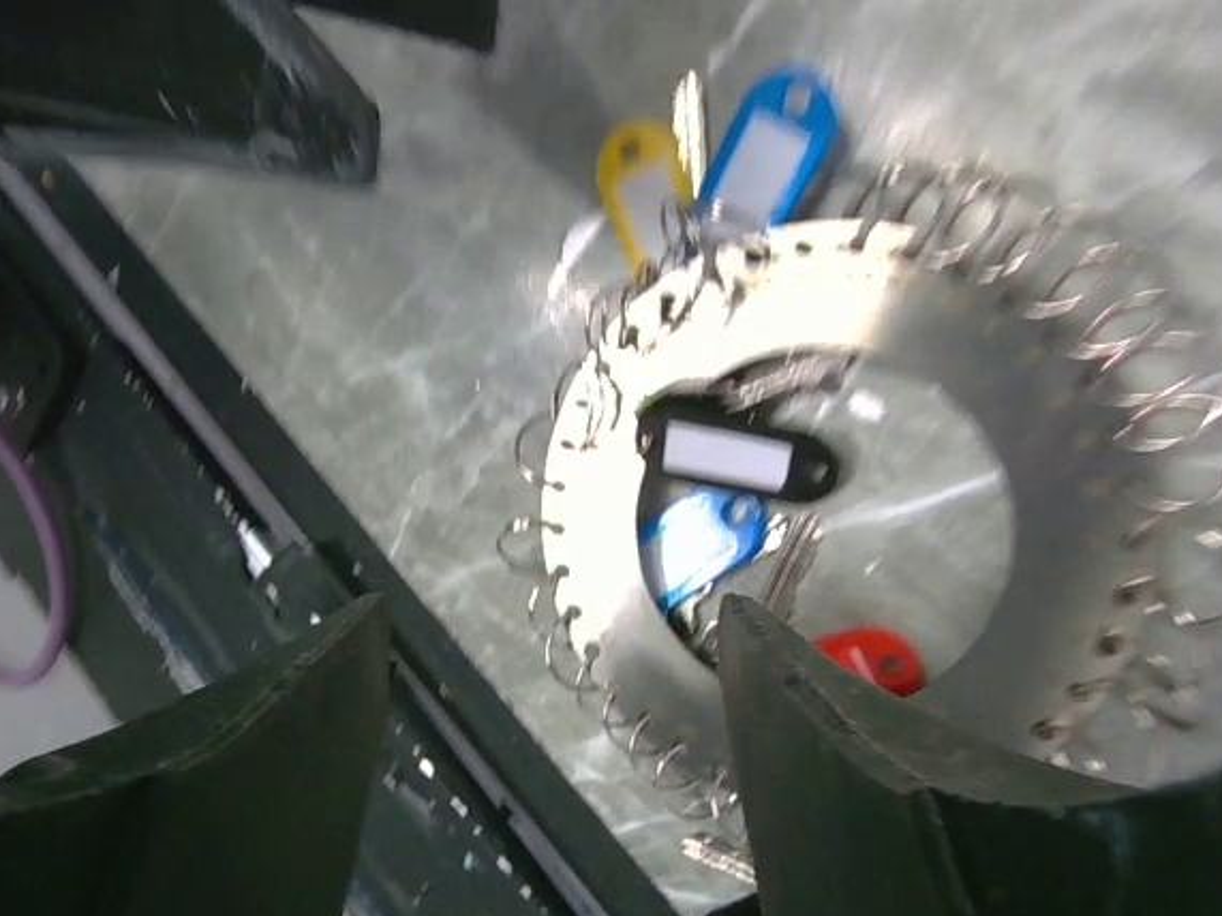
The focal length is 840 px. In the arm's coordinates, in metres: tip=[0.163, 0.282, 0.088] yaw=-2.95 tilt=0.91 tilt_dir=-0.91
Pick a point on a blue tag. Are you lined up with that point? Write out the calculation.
Blue tag: at (705, 536)
Going straight down, the gripper lands at: (713, 557)
Error right in the picture ≈ -0.002 m
Error up in the picture ≈ 0.005 m
Picture right, in the arm's axes = (cos(yaw), sin(yaw)) = (cos(-2.95), sin(-2.95)) = (-0.982, -0.190)
Picture up, in the arm's axes = (-sin(yaw), cos(yaw)) = (0.190, -0.982)
Move = error right × picture right + error up × picture up = -0.002 × (-0.982, -0.190) + 0.005 × (0.190, -0.982) = (0.003, -0.005) m
New position = tip + move = (0.163, 0.282) + (0.003, -0.005) = (0.166, 0.277) m
Distance to move = √(0.003² + (-0.005)²) = 0.006 m
Lined up (within 0.02 m)? 0.006 < 0.02, so yes
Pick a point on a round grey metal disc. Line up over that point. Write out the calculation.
Round grey metal disc: at (1058, 630)
Going straight down, the gripper lands at: (713, 557)
Error right in the picture ≈ 0.077 m
Error up in the picture ≈ -0.011 m
Picture right, in the arm's axes = (cos(yaw), sin(yaw)) = (cos(-2.95), sin(-2.95)) = (-0.982, -0.190)
Picture up, in the arm's axes = (-sin(yaw), cos(yaw)) = (0.190, -0.982)
Move = error right × picture right + error up × picture up = 0.077 × (-0.982, -0.190) + (-0.011) × (0.190, -0.982) = (-0.078, -0.004) m
New position = tip + move = (0.163, 0.282) + (-0.078, -0.004) = (0.085, 0.278) m
Distance to move = √((-0.078)² + (-0.004)²) = 0.078 m
Lined up before the move (within 0.02 m)? 0.078 ≥ 0.02, so no
